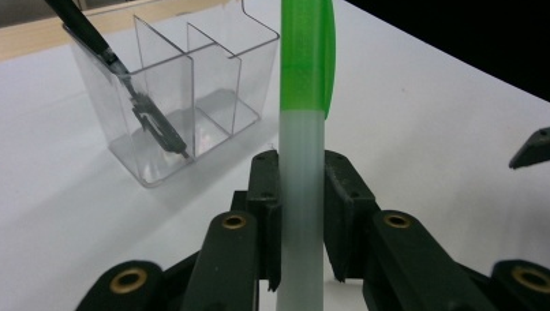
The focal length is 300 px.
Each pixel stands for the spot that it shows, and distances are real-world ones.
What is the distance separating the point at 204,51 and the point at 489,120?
0.353 m

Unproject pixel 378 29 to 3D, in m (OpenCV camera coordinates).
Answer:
(0.165, -0.200, 0.468)

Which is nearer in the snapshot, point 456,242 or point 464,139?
point 456,242

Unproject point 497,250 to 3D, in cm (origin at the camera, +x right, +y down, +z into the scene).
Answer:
(17.9, 7.7, 23.8)

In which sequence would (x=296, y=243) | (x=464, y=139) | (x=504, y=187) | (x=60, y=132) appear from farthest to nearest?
1. (x=464, y=139)
2. (x=504, y=187)
3. (x=60, y=132)
4. (x=296, y=243)

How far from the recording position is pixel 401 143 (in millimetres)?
302

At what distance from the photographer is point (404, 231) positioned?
0.220ft

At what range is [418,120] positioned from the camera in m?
0.331

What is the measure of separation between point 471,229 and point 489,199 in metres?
0.047

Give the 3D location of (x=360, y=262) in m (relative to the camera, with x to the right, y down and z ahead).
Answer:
(0.023, 0.028, 0.078)

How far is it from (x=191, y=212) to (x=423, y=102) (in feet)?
0.975

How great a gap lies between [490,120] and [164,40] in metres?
0.374

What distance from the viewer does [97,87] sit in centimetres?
17.4

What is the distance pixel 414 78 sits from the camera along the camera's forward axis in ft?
1.277

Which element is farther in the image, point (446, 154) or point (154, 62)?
point (446, 154)

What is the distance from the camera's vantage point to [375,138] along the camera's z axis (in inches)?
11.80

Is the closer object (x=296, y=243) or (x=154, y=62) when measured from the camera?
(x=296, y=243)

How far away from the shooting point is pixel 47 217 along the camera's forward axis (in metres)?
0.191

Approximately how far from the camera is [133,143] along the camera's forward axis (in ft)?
0.597

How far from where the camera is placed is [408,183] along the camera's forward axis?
26.8 cm

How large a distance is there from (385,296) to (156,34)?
185 mm

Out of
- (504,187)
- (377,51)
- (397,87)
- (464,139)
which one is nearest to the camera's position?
(504,187)

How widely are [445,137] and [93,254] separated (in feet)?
1.111
